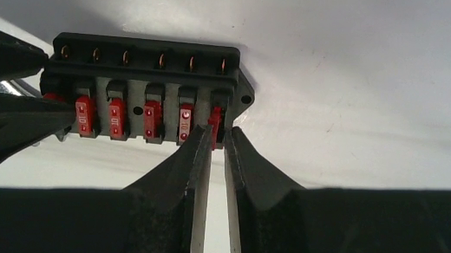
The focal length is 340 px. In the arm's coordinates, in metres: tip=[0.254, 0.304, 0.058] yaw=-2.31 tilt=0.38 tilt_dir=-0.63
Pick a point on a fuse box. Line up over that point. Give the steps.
Fuse box: pixel (147, 68)
Spot straight below the gripper: (212, 122)
Offset right in the picture: about -0.030 m
Offset up in the picture: about 0.021 m
Picture right, in the arm's axes = (cos(yaw), sin(yaw)) = (cos(-2.31), sin(-2.31)) = (-0.674, -0.739)
Picture up, in the arm's axes = (-sin(yaw), cos(yaw)) = (0.739, -0.674)
Move = offset right * picture right + offset up * picture up = -0.030 * (-0.674, -0.739) + 0.021 * (0.739, -0.674) = (0.036, 0.008) m
Goal = tip + move = (0.254, 0.304) + (0.036, 0.008) = (0.290, 0.312) m
Distance to move = sqrt(0.036^2 + 0.008^2) = 0.037 m
Lined up to begin with (within 0.02 m)? 0.037 >= 0.02, so no
